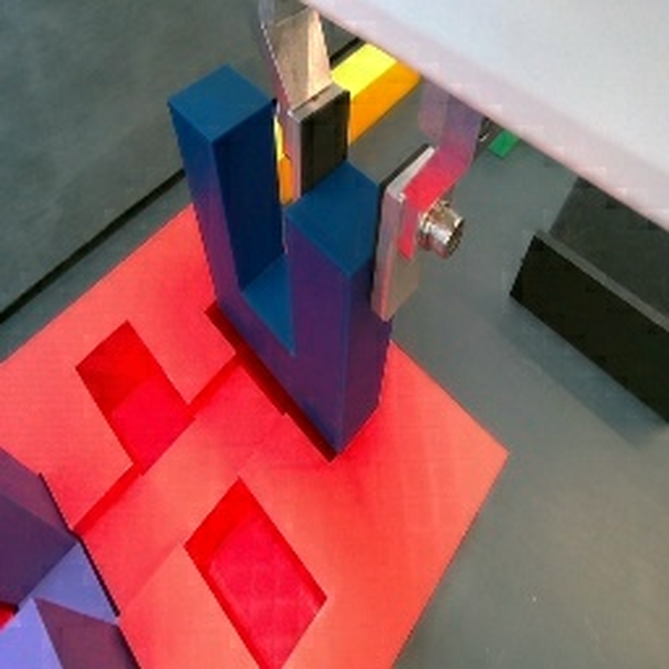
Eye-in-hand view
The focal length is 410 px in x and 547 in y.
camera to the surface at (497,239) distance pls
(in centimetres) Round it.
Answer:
Close to 34 centimetres.
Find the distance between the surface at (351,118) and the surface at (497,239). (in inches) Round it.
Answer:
It comes to 6 inches.
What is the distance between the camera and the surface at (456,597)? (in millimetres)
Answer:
It's about 224 millimetres away.
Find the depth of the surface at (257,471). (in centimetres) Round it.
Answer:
Roughly 20 centimetres from the viewpoint.
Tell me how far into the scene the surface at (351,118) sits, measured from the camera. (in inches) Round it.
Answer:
15 inches or so.
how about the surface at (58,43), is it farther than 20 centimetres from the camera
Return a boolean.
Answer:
true
